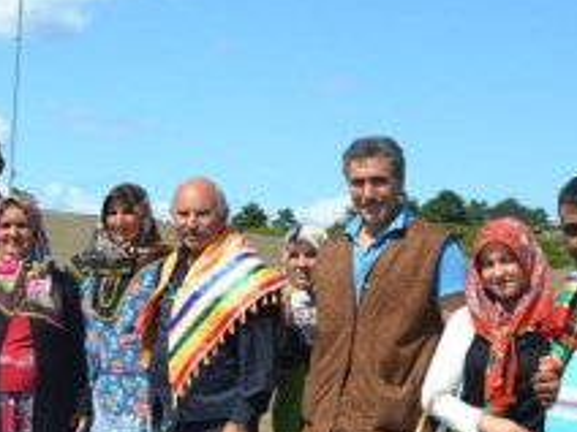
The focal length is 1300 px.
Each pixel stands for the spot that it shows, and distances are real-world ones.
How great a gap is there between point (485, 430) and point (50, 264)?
1.85m

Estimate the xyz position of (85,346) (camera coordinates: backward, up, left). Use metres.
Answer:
(-4.81, -0.49, 0.76)

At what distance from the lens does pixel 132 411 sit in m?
4.69

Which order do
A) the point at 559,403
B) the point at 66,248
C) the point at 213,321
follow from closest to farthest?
the point at 559,403 < the point at 213,321 < the point at 66,248

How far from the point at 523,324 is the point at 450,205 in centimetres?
2881

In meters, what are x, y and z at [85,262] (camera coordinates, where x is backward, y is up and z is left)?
(-4.83, -0.17, 0.76)

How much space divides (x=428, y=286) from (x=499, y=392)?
47 centimetres

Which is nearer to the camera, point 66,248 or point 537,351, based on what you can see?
point 537,351

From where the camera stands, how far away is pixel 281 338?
4546mm

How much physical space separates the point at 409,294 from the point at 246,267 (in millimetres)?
656

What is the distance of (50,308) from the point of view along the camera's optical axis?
4.65 metres

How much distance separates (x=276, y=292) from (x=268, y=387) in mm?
315

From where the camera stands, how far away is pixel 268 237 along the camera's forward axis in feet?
70.0

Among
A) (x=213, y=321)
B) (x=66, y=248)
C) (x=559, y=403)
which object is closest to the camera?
(x=559, y=403)

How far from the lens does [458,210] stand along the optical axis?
31.5 m

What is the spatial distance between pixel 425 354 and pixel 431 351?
21mm

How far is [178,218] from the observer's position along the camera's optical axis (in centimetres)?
445

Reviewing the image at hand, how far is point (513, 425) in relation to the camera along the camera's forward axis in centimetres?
354

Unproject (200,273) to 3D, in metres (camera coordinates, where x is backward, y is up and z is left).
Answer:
(-4.40, -0.19, 0.30)

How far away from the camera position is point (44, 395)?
463 cm

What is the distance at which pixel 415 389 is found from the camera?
3.91 meters

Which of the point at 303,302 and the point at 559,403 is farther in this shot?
the point at 303,302

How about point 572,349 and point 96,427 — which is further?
point 96,427
